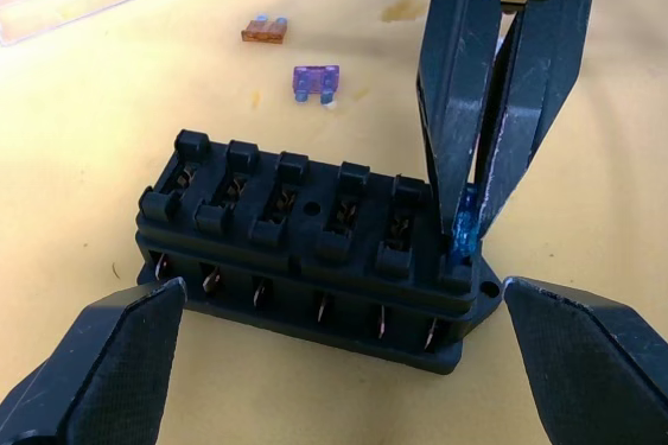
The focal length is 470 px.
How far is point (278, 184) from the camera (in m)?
0.136
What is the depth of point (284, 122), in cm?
19.4
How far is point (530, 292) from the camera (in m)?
0.093
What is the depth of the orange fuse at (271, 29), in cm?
23.5
